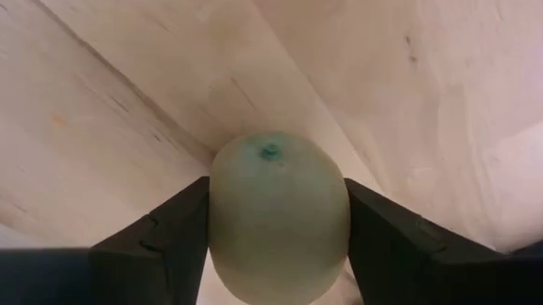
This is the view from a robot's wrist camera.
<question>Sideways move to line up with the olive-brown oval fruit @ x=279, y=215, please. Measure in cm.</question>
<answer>0.3 centimetres to the left</answer>
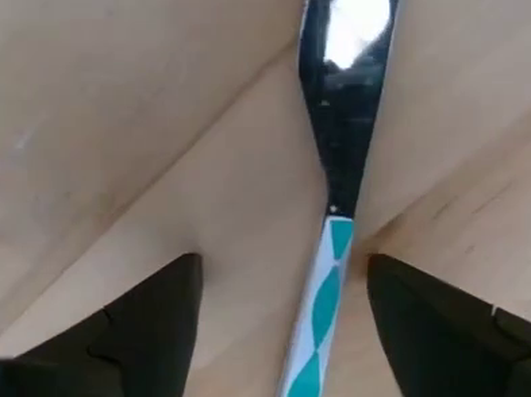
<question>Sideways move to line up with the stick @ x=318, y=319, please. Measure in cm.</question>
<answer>0.8 centimetres to the right</answer>
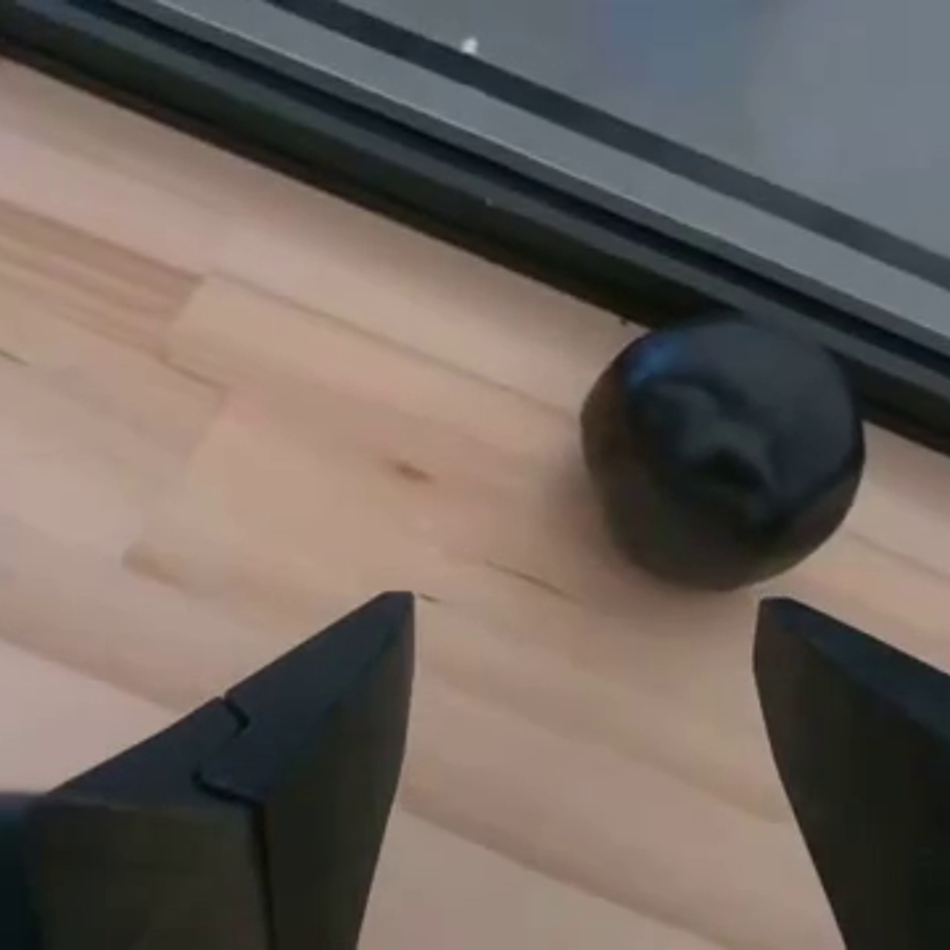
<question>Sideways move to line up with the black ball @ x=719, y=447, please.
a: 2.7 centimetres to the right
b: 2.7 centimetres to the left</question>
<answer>a</answer>
